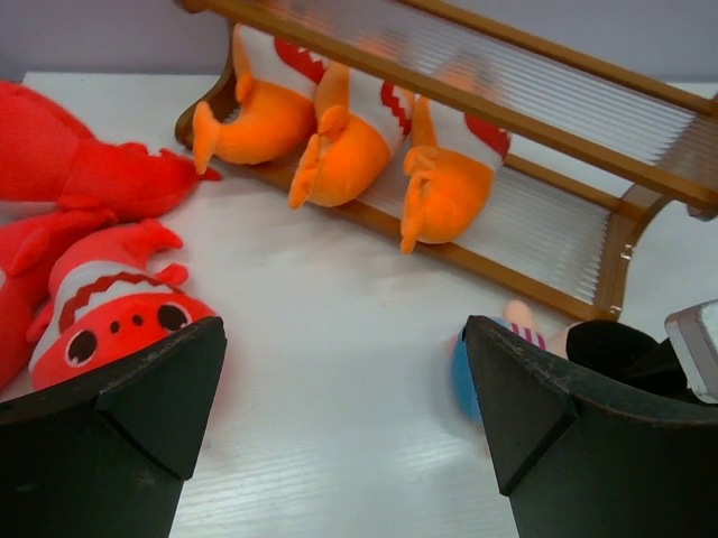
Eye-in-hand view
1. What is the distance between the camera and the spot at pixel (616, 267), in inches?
About 17.1 inches.
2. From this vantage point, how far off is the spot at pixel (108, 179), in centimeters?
Approximately 38.8 centimeters.
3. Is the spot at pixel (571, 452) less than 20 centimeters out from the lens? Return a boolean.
true
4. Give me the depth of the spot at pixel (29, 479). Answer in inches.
2.5 inches.
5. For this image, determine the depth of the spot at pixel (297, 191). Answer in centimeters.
It's roughly 36.0 centimeters from the lens.
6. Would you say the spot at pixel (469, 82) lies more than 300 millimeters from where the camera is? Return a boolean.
true
